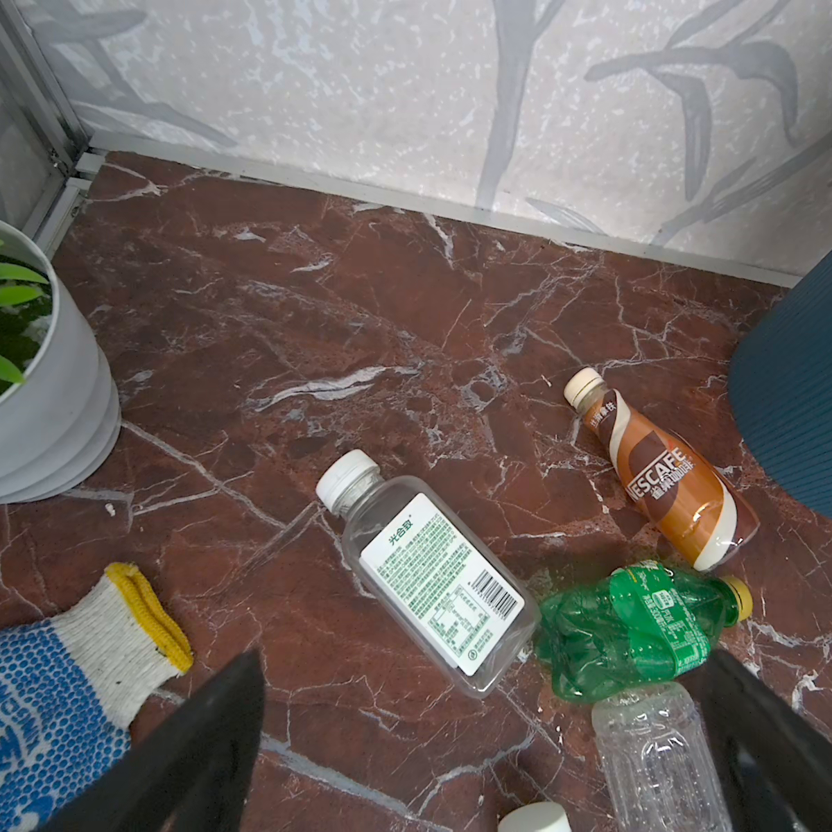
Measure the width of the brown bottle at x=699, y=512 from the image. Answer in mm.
That'd be about 53 millimeters.
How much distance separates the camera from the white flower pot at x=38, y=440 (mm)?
I'd estimate 232 millimeters.
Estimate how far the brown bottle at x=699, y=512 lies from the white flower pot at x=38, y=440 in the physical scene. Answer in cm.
My estimate is 39 centimeters.
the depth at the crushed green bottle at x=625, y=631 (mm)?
Around 295 millimeters.
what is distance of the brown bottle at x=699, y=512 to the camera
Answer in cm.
I'd estimate 32 centimeters.
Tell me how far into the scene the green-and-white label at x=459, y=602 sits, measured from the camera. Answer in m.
Looks like 0.28 meters.
